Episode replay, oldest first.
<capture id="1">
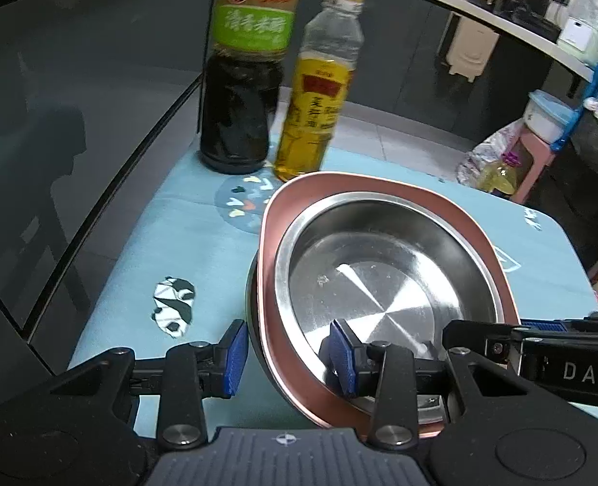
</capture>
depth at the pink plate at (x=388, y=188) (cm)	20
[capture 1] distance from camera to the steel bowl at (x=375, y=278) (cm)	20
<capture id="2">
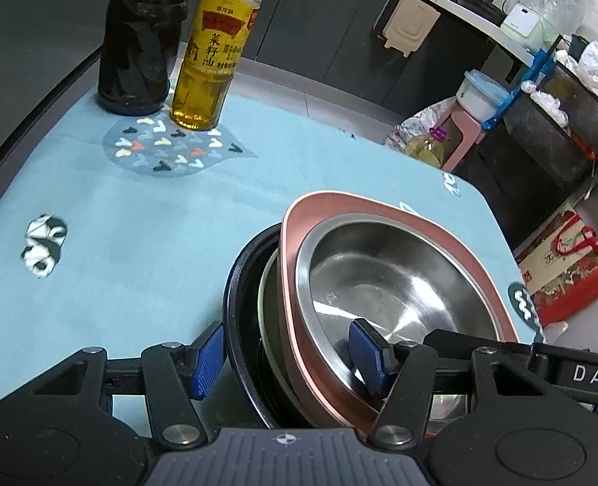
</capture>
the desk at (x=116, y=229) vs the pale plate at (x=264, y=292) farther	desk
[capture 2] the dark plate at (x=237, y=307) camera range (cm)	15
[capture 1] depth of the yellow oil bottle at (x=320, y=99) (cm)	33
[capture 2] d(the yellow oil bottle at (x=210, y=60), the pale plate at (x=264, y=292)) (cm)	25
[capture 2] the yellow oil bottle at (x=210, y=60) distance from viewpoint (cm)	30
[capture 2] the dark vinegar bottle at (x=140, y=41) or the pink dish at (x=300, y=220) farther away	dark vinegar bottle
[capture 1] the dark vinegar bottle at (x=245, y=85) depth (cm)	32
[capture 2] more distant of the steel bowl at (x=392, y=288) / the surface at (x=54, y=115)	surface at (x=54, y=115)
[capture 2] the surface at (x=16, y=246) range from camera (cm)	20
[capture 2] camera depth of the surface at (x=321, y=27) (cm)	144
